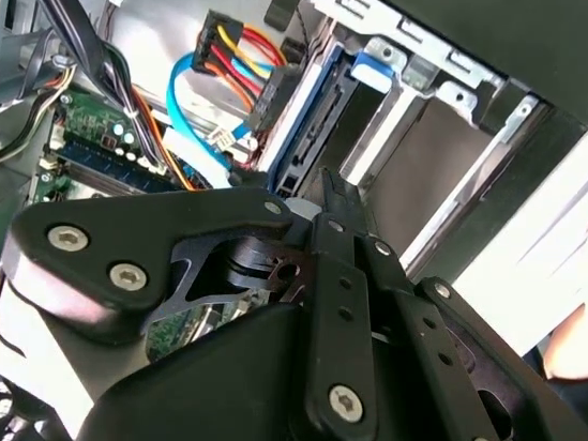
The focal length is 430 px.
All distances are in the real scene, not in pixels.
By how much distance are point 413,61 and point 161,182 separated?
231mm

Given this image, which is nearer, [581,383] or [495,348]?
[495,348]

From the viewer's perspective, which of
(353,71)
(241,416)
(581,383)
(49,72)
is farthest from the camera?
(581,383)

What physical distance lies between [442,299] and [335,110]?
0.101 meters

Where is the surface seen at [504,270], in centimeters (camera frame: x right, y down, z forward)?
(20.7, 4.9, 40.9)

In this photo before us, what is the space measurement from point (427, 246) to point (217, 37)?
0.128 meters

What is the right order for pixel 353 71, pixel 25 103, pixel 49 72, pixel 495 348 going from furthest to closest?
pixel 25 103 > pixel 49 72 > pixel 353 71 > pixel 495 348

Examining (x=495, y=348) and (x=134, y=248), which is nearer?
(x=134, y=248)

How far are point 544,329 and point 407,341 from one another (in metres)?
0.449

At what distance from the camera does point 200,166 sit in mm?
149

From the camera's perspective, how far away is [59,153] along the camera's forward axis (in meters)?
0.316

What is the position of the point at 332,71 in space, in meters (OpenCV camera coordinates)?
(0.017, -0.065, 0.184)

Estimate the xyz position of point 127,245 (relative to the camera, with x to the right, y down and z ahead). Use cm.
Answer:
(-3.0, 0.5, 7.7)

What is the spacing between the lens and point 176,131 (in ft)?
0.486

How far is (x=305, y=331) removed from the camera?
0.254 ft

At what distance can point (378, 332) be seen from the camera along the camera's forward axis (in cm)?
10.2

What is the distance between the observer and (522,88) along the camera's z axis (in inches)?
6.30

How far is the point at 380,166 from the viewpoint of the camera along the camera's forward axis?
0.352m

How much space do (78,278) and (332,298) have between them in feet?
0.152

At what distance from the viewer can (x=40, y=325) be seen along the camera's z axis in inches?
2.67

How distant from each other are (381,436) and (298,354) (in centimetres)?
1.9

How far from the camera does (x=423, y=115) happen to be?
1.026 feet

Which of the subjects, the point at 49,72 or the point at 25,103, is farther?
the point at 25,103
